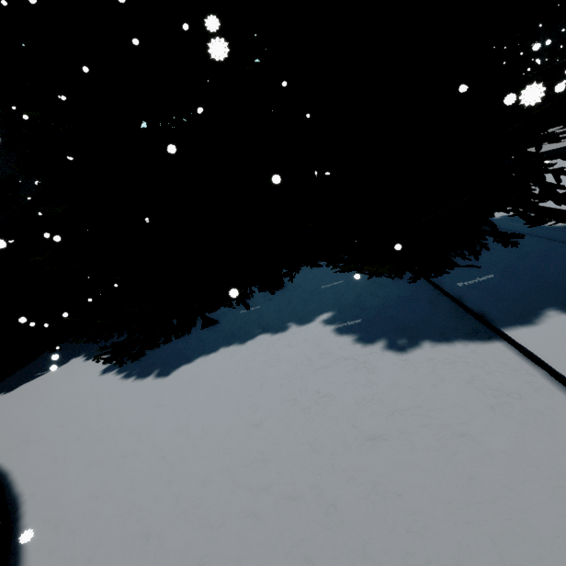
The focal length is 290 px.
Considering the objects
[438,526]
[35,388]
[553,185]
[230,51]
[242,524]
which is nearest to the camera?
[438,526]

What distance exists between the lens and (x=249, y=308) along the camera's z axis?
8.31 meters

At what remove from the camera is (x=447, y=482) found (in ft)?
8.91

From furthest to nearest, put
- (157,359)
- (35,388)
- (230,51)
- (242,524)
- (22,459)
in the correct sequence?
(35,388) > (157,359) > (230,51) > (22,459) > (242,524)

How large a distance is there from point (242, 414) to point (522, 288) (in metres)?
4.96

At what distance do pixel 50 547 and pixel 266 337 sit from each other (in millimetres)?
4427

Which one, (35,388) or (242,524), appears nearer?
(242,524)

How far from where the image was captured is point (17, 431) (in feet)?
21.6

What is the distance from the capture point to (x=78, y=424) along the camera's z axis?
19.6ft

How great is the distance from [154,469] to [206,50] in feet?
25.2

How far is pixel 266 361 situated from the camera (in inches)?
226

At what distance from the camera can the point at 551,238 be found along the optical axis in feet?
20.0

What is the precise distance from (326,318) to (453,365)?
291 cm

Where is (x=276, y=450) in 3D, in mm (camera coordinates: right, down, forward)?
(-87, 2094, 3676)

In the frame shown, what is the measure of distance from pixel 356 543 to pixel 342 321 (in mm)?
4005

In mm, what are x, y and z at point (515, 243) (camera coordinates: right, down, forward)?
(4338, -739, 5550)

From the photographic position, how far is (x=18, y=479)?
4.93 meters

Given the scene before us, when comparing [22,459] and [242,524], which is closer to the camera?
[242,524]

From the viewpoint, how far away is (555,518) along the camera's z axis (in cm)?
224

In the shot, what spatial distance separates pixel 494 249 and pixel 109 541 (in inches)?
326

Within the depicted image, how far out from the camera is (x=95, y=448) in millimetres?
4997

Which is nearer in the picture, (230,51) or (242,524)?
(242,524)

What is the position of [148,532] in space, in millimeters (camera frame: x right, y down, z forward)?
(-1484, 2755, 3243)
